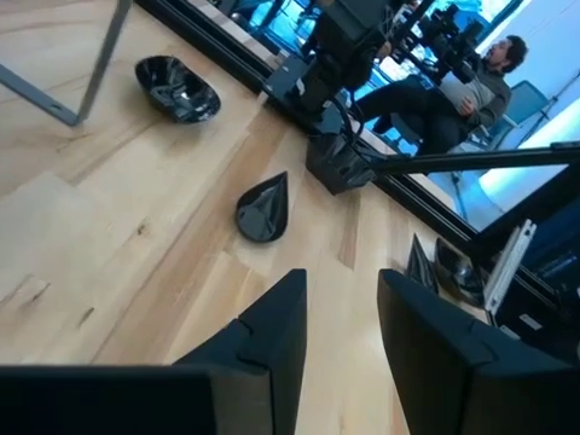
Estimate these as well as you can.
Tell me the distance from the camera to the spot at pixel (x=533, y=279). In centimetres, please.

~68.6 centimeters

How far is the spot at pixel (x=521, y=230) located from the spot at pixel (x=469, y=108)? In centimetres, please.

~228.1 centimeters

depth of the spot at pixel (x=469, y=108)
In centimetres, please.

~254.7 centimeters

how about the spot at pixel (x=521, y=230), is it farther than 100 centimeters from the camera
(Y/N)

N

From where this photo was taken, how far away is the spot at pixel (x=156, y=227)? In centimetres, please.

~29.4 centimeters

Give an estimate of the distance between the spot at pixel (x=156, y=227) and the spot at pixel (x=395, y=99). In centimetres, please.

~256.0 centimeters

How far is the spot at pixel (x=249, y=129) from where the picture was taken? In centimetres, please.

~47.1 centimeters

